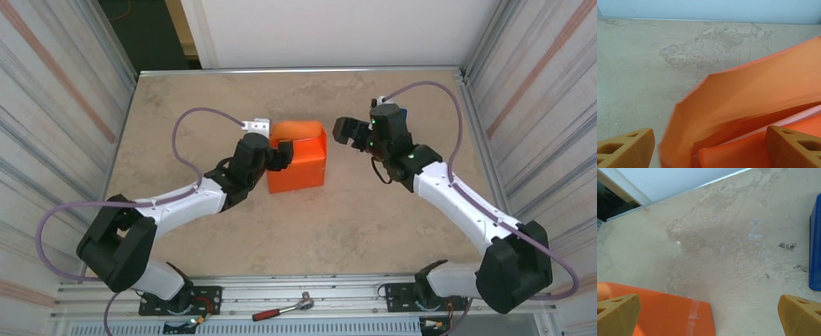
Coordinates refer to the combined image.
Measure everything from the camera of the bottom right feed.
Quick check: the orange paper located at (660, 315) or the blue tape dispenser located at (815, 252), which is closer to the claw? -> Closer one's the orange paper.
